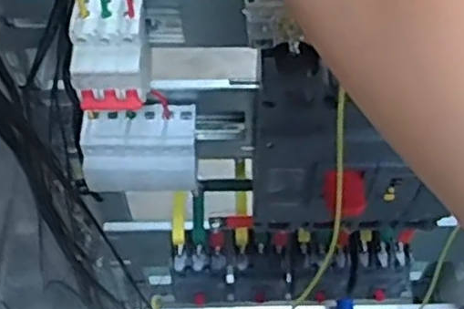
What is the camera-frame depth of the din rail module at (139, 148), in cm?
67.3
